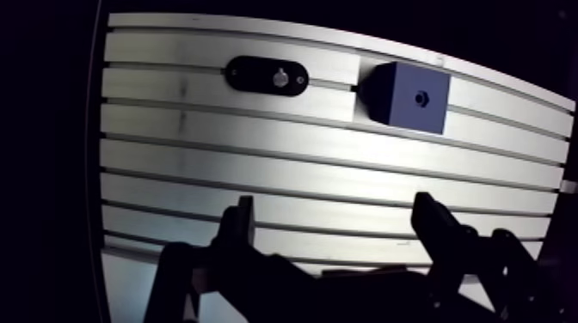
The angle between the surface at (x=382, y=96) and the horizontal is 86 degrees.
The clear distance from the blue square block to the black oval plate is 6.8 centimetres.
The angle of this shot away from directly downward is 12 degrees.
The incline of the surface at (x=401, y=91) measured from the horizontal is 0 degrees.
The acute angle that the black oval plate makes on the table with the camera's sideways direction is 7 degrees.
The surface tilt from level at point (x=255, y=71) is 5 degrees.
